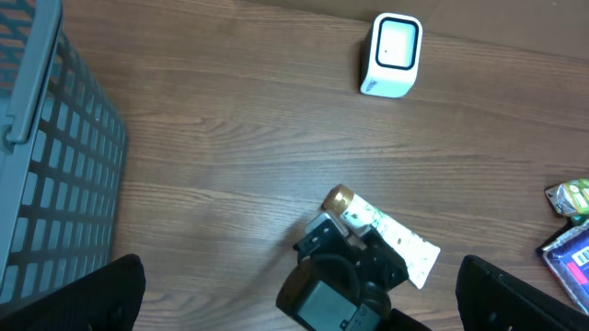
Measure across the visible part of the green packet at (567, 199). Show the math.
Actual span ≈ 6.1 cm
Endpoints: (567, 182), (567, 216)
Span in pixels = 216 − 182 = 34 px
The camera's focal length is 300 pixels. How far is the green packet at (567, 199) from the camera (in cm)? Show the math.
Distance from the camera = focal length × actual span / span in pixels = 300 × 6.1 / 34 = 53.8 cm
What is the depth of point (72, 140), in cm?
30.2
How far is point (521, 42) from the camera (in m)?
0.624
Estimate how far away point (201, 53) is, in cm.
54.3
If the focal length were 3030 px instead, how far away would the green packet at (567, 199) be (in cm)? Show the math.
Distance from the camera = focal length × actual span / span in pixels = 3030 × 6.1 / 34 = 543.6 cm
